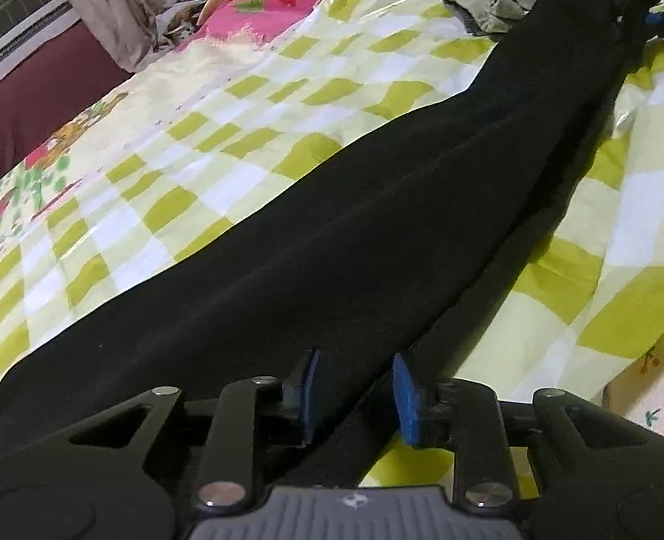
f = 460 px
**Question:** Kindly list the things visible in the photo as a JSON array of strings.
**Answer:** ["black cloth or garment", "checked green-and-white cover", "gripper with two fingers", "floral-patterned fabric", "pink fabric", "maroon surface", "crumpled grey-brown cloth"]

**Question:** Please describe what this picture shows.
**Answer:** A black garment or length of cloth lies stretched across a checked green-and-white cover, with other fabrics in the background and a gripper's jaws in the foreground.

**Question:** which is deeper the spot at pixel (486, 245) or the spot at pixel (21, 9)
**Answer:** the spot at pixel (21, 9)

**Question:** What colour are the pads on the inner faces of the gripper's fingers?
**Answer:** Blue

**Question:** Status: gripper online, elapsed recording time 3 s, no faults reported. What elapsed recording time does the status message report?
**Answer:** The reported elapsed recording time is 3 s.

